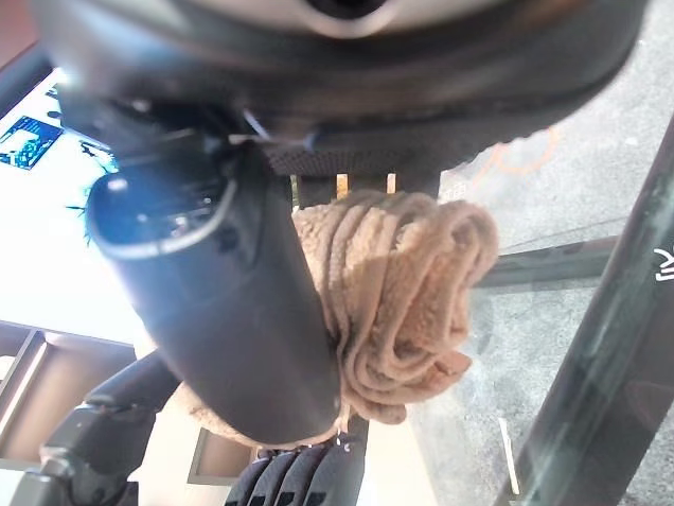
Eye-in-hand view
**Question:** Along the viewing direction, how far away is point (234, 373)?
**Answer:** About 7.5 cm.

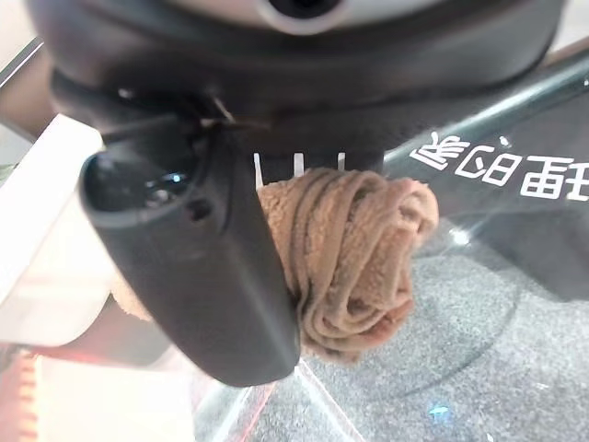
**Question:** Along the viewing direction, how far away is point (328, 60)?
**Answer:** About 4.7 cm.

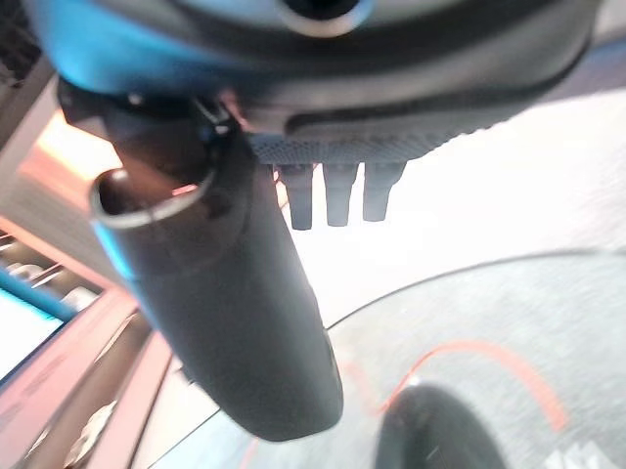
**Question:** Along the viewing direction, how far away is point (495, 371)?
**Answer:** About 19.8 cm.

